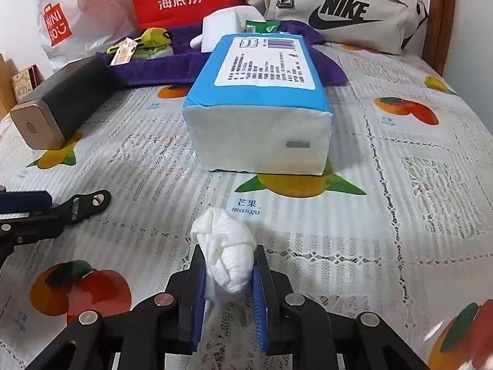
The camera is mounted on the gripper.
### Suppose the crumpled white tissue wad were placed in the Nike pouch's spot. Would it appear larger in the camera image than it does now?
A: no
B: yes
A

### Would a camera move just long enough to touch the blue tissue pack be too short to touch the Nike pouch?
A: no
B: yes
B

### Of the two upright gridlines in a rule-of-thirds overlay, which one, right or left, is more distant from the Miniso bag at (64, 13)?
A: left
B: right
B

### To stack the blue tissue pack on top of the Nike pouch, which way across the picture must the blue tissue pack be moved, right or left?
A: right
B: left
A

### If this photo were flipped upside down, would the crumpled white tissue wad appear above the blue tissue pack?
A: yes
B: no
A

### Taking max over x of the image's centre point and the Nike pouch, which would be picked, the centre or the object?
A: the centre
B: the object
B

